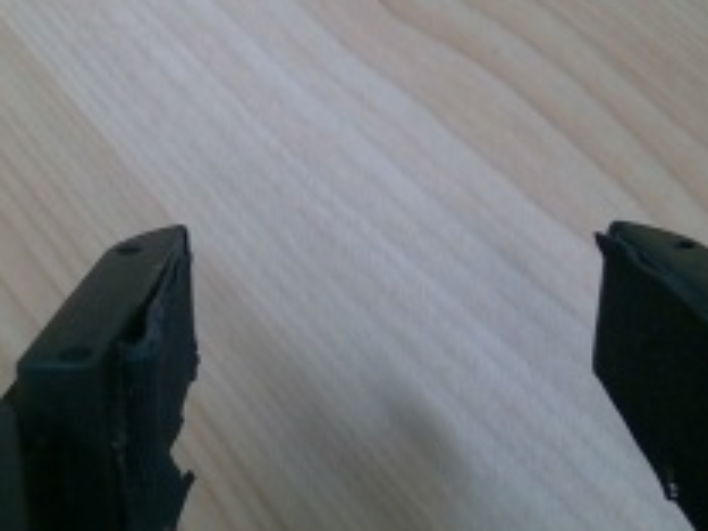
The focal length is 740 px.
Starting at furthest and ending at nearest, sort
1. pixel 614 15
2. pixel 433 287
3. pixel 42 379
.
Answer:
pixel 614 15 → pixel 433 287 → pixel 42 379

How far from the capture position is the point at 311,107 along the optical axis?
0.151 m

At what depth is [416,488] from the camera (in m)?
0.128

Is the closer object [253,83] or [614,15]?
[253,83]

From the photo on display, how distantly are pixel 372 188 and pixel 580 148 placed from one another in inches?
1.93

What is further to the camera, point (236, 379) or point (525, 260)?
point (525, 260)

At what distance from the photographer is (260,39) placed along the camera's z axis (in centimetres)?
15.5

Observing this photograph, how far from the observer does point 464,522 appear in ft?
0.420

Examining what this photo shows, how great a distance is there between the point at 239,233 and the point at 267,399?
31 millimetres

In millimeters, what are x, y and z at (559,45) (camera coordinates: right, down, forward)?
(48, -51, 171)

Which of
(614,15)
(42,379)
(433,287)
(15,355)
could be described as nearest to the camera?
(42,379)

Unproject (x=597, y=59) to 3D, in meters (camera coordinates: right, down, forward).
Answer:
(0.057, -0.048, 0.172)

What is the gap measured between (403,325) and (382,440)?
0.021m

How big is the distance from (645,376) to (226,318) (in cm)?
7.1

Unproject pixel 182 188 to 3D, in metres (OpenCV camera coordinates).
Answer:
(-0.033, -0.015, 0.139)

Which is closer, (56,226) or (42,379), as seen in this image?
(42,379)

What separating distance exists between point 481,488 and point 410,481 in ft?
0.042

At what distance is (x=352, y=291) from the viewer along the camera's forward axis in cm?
13.9

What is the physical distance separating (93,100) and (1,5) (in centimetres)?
2.9

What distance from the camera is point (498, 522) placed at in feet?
0.424

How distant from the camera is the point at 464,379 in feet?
0.450

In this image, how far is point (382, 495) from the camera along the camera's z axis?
0.127 meters

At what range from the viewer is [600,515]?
13.3 cm
